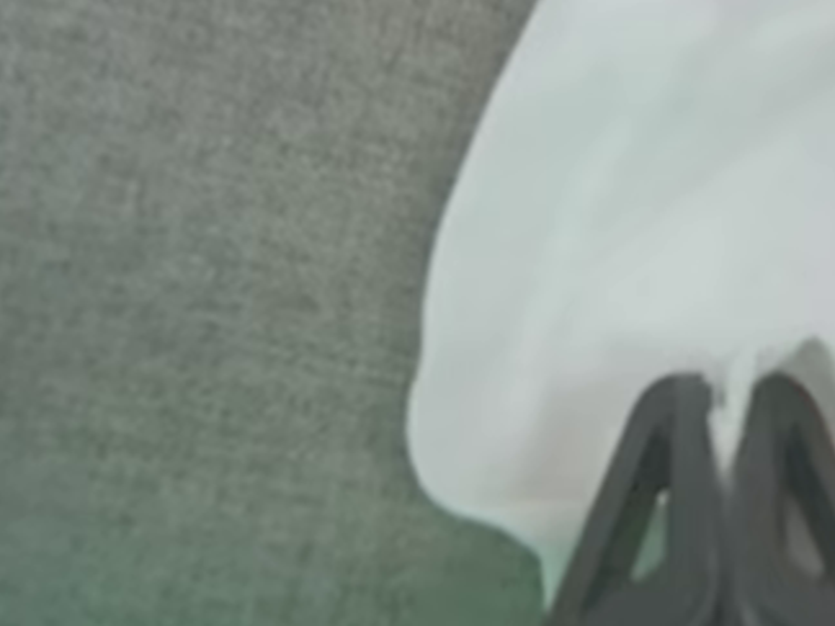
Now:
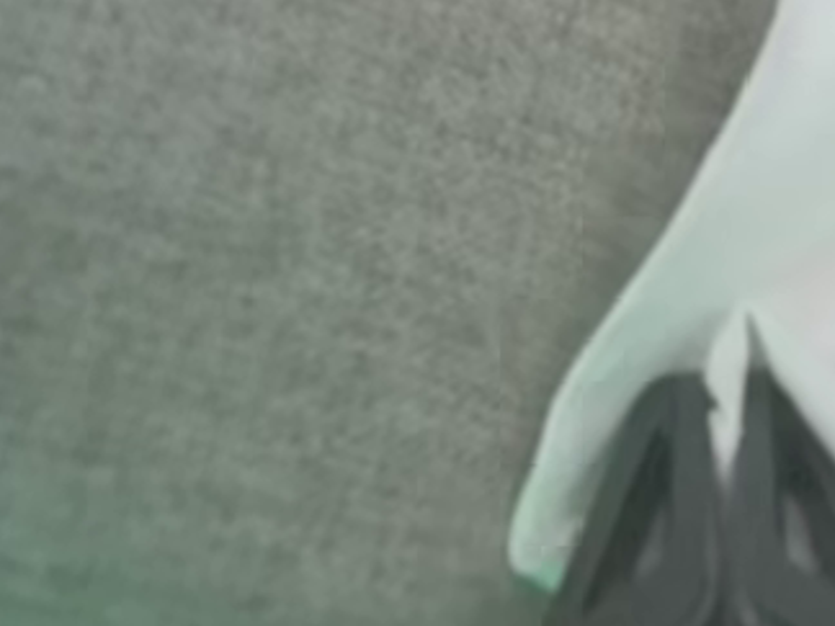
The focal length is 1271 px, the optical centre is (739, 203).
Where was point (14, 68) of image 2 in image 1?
out of view
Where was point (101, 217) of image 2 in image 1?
[9, 231]
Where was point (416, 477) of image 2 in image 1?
[256, 424]
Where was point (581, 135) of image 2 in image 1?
[397, 154]
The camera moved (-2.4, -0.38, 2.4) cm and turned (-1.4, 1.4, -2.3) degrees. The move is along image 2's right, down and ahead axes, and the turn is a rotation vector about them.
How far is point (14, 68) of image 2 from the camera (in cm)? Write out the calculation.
In image 1: out of view, so can't triangulate
Depth ≈ 8.7 cm
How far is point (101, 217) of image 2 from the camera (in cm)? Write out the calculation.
In image 1: (9, 231)
Lens distortion: small
Corrected for the turn = (9, 231) rotated by (1.4, -1.4, 2.3) degrees = (-33, 170)
Shift in x = -33 - 101 = -134 px
Pixels from centre = -33 - 739 = -772 px
Depth = (focal length · move right - pixels from centre · move ahead) / shift = (1271 · (-2.4) - (-772) · 2.4) / (-134) = (-3050.4 - (-1852.8)) / (-134) = -1197.6 / (-134) = 8.9 cm
